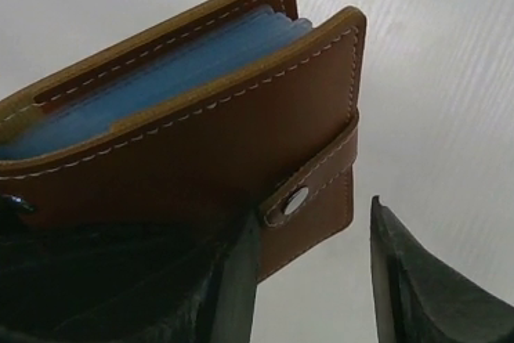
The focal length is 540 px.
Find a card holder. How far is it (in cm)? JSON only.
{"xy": [217, 115], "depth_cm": 10.8}
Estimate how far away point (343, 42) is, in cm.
11.5
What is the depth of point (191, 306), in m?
0.082
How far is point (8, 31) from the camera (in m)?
0.382
